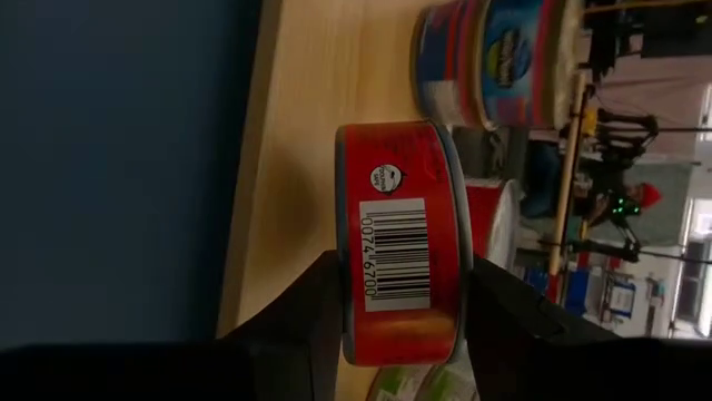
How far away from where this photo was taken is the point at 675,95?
2.661 metres

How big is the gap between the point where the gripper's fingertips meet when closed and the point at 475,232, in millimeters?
104

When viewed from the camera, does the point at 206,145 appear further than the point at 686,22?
No

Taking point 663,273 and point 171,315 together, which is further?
point 663,273

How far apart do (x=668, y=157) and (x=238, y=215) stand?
144.41 inches

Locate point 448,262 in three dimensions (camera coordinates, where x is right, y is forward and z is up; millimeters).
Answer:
(22, 88, -14)

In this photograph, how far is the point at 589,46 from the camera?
100.78 inches

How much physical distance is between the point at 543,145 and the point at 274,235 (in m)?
2.691

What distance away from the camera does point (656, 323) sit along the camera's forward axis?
3.428m

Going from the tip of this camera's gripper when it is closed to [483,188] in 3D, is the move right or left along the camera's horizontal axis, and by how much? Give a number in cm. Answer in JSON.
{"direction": "right", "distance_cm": 6.3}

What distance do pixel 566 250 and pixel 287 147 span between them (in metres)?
2.465

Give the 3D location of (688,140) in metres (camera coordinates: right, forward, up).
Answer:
(2.519, 2.736, 0.477)

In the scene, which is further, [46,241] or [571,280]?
[571,280]

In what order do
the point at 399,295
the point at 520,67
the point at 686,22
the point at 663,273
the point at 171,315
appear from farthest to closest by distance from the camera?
the point at 663,273 > the point at 686,22 > the point at 520,67 > the point at 171,315 > the point at 399,295

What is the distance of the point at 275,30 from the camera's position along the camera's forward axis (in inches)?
5.54

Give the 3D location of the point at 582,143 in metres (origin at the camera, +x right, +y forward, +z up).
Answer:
(1.558, 2.498, 0.418)

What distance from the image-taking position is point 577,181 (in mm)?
2494

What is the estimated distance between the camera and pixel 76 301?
0.425 ft

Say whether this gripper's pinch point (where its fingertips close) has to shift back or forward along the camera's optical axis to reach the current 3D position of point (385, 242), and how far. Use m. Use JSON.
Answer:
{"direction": "back", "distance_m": 0.021}

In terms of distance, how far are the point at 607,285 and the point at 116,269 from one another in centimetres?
453.2

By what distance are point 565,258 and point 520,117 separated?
2.366 meters

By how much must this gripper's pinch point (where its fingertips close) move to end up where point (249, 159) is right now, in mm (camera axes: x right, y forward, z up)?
(-54, 33, 36)

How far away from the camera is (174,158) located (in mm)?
154

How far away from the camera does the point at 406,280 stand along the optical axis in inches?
3.46

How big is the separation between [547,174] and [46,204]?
2.695 m

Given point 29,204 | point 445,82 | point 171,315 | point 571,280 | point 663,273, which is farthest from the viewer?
point 571,280

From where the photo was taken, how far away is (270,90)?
0.462ft
